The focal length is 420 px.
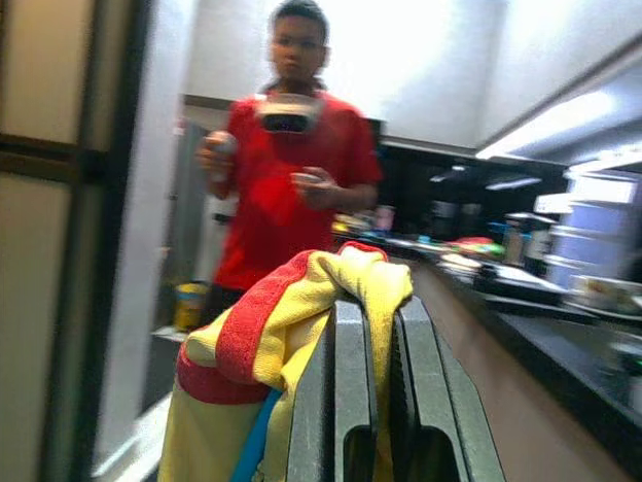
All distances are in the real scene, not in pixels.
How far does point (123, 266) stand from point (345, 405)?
3.839 feet

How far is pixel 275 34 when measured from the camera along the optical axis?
43.34 inches

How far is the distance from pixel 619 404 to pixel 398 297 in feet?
1.504

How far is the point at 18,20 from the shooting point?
97.1 centimetres

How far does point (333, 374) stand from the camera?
0.237ft

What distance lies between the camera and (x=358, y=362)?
7.4 centimetres

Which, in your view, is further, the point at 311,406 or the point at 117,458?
the point at 117,458

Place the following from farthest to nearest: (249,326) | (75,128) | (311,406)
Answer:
(75,128), (249,326), (311,406)

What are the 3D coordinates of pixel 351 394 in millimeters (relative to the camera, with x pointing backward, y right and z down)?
(-68, 5, 25)

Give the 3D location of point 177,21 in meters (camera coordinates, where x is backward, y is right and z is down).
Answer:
(-1.166, -0.407, -0.623)

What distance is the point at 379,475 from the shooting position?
8.5 centimetres

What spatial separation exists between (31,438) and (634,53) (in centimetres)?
182.0

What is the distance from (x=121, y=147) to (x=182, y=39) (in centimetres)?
42.6

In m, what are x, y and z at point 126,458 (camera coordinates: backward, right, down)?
(-1.285, -0.604, 0.675)

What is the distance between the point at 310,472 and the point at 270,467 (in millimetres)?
37

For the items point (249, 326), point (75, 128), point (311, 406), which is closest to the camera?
point (311, 406)

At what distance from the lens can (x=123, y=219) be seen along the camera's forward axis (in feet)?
3.508

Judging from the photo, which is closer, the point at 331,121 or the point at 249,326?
the point at 249,326

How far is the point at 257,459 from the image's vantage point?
0.100m

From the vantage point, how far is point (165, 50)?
44.45 inches

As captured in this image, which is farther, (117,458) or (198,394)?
(117,458)

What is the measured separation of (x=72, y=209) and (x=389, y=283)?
1.009 m

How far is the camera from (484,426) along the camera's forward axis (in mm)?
67
